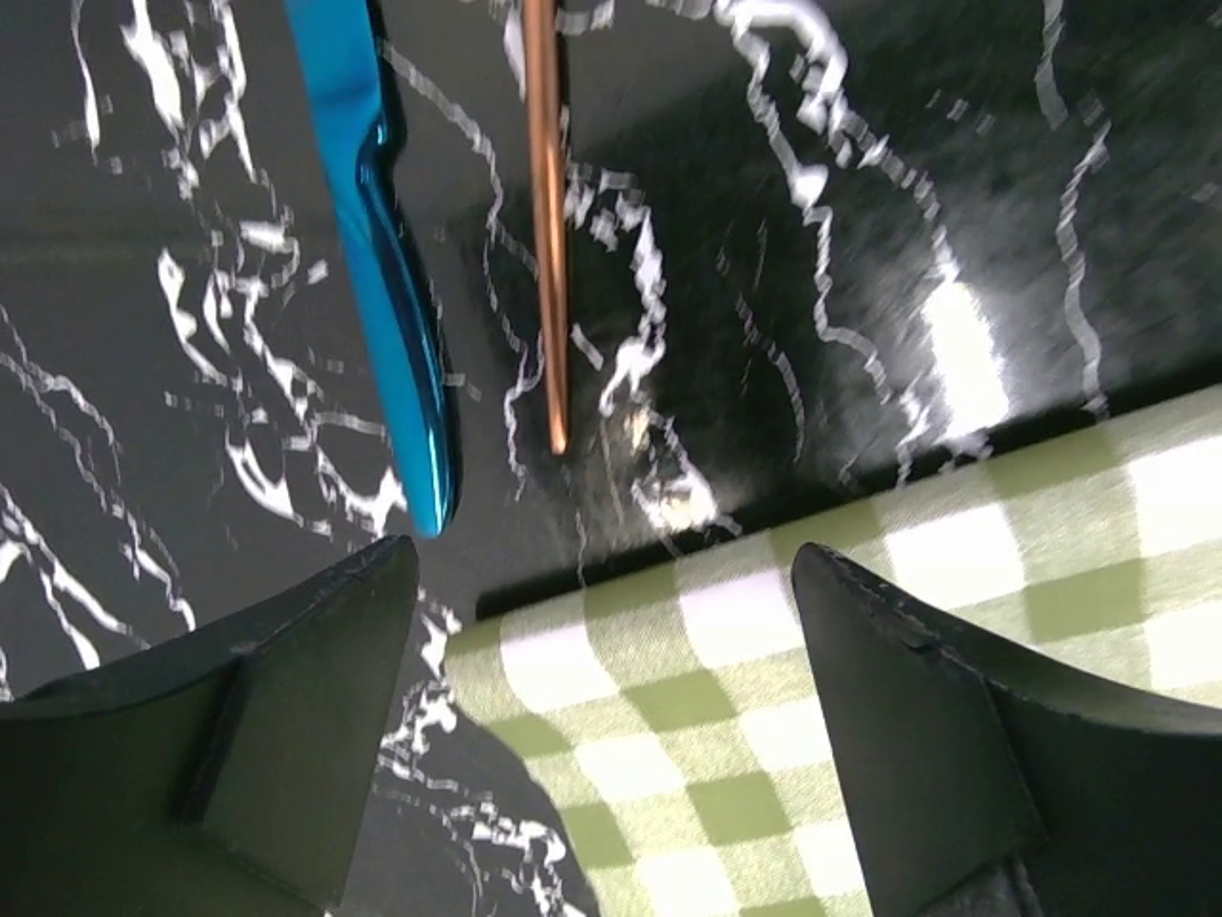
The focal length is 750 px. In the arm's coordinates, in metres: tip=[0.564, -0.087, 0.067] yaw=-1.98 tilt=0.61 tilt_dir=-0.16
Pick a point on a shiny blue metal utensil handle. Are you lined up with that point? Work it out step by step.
Shiny blue metal utensil handle: pixel (392, 287)
Where the gripper would land if lowered vertically: (637, 488)
Offset right in the picture ≈ -0.064 m
Offset up in the picture ≈ 0.051 m
Picture right, in the arm's axes = (cos(yaw), sin(yaw)) = (cos(-1.98), sin(-1.98)) = (-0.398, -0.917)
Picture up, in the arm's axes = (-sin(yaw), cos(yaw)) = (0.917, -0.398)
Move = offset right · picture right + offset up · picture up = -0.064 · (-0.398, -0.917) + 0.051 · (0.917, -0.398) = (0.072, 0.038) m
Goal = tip + move = (0.564, -0.087) + (0.072, 0.038) = (0.636, -0.049) m
Length of the move = √(0.072² + 0.038²) = 0.081 m
Lined up (within 0.02 m)? 0.081 ≥ 0.02, so no
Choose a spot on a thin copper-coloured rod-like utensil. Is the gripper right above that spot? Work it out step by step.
Thin copper-coloured rod-like utensil: pixel (548, 230)
Where the gripper would land if lowered vertically: (637, 488)
Offset right in the picture ≈ -0.022 m
Offset up in the picture ≈ 0.064 m
Picture right, in the arm's axes = (cos(yaw), sin(yaw)) = (cos(-1.98), sin(-1.98)) = (-0.398, -0.917)
Picture up, in the arm's axes = (-sin(yaw), cos(yaw)) = (0.917, -0.398)
Move = offset right · picture right + offset up · picture up = -0.022 · (-0.398, -0.917) + 0.064 · (0.917, -0.398) = (0.067, -0.005) m
Goal = tip + move = (0.564, -0.087) + (0.067, -0.005) = (0.631, -0.092) m
Length of the move = √(0.067² + (-0.005)²) = 0.067 m
Lined up (within 0.02 m)? 0.067 ≥ 0.02, so no
